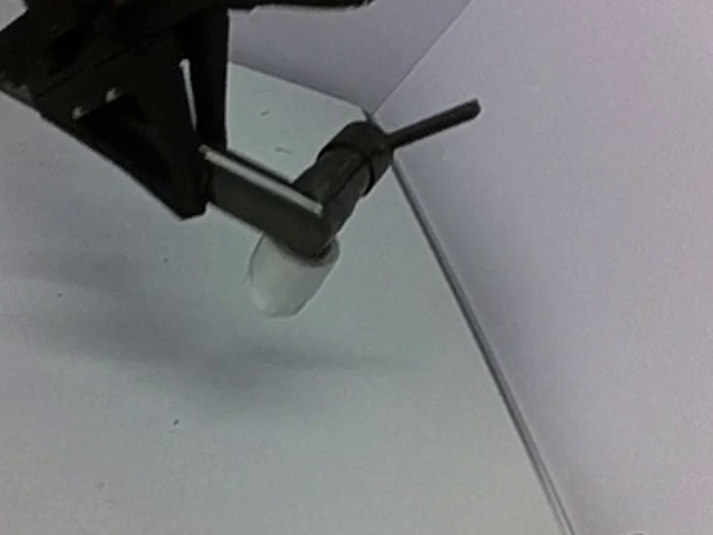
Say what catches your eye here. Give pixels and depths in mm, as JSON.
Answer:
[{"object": "worktop", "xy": [18, 423], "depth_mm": 361}]

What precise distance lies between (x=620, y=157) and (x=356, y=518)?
0.480 meters

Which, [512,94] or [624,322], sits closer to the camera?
[624,322]

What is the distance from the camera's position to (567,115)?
744 mm

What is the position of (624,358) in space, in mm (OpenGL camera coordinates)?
(287, -98, -659)

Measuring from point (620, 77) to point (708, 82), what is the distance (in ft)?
0.356

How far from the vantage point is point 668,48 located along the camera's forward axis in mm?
652

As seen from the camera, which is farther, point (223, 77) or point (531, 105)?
point (531, 105)

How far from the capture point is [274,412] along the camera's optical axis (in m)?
0.500

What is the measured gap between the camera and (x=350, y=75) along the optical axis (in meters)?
0.911

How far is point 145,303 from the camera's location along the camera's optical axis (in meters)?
0.485

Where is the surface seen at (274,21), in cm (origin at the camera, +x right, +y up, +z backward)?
(-10.3, 31.3, -79.2)

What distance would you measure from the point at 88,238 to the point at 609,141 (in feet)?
1.820

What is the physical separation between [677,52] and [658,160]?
0.126 m

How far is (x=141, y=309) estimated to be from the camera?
47.9 cm

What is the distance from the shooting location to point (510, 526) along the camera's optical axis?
1.906 ft

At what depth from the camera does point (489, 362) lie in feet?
2.499

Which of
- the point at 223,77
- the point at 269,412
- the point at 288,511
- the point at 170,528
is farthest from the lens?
the point at 269,412
